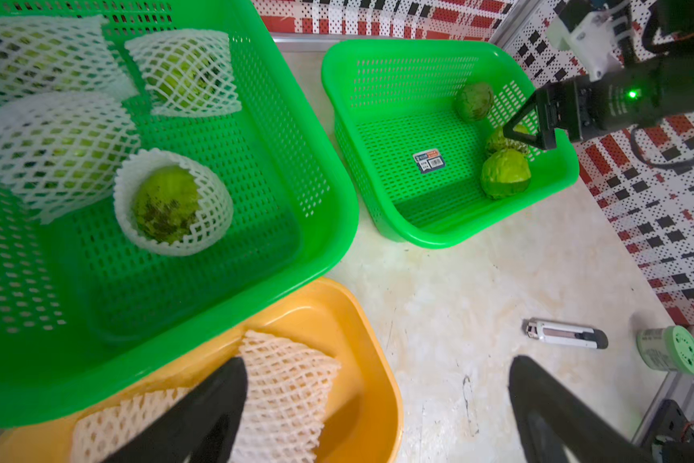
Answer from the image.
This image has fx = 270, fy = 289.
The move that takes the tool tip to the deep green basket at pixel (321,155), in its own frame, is 5.4 centimeters left, 2.0 centimeters up and 19.9 centimeters forward.
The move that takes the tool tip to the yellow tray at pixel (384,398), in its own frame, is 0.6 centimeters right, 16.6 centimeters down and 9.3 centimeters forward.
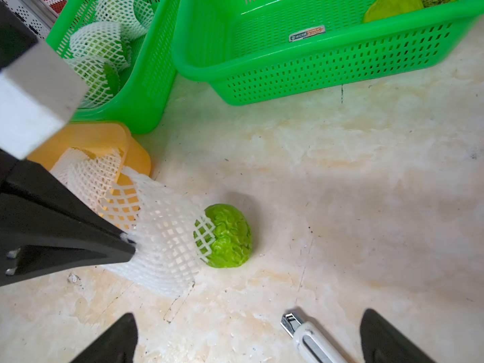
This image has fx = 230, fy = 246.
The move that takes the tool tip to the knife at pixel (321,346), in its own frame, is 7.3 centimeters right, 12.6 centimeters down and 7.3 centimeters forward.
